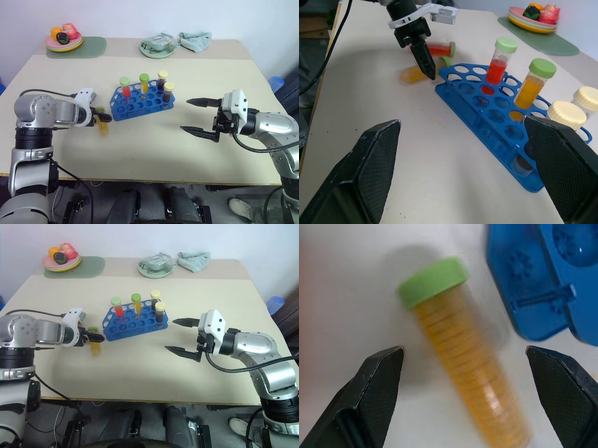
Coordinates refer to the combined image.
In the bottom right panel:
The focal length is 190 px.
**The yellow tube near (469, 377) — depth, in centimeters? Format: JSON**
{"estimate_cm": 10.4}

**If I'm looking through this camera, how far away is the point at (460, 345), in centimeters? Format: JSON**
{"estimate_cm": 9.9}

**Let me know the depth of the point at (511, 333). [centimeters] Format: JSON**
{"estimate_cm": 11.7}

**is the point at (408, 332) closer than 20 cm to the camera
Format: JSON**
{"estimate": true}

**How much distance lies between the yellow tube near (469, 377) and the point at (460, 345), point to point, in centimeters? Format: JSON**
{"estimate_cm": 2.0}

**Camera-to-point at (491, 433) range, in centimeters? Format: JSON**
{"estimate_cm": 11.4}

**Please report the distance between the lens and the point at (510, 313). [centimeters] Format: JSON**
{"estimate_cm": 11.4}

